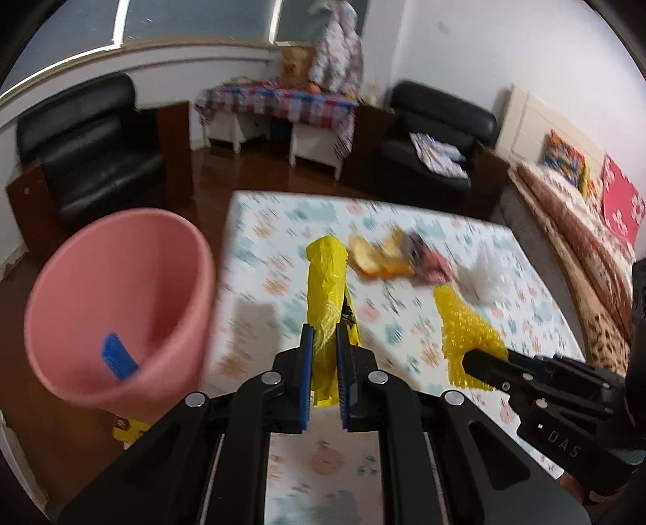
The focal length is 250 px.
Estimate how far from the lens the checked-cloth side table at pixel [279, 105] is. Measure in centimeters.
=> 134.3 cm.
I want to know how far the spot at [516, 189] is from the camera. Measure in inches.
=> 34.3 in.
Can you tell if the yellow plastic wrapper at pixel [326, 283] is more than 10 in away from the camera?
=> No.
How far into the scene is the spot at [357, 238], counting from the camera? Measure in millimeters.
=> 278 mm.
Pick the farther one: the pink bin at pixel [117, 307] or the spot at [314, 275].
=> The pink bin at pixel [117, 307].
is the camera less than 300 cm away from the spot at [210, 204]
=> Yes.
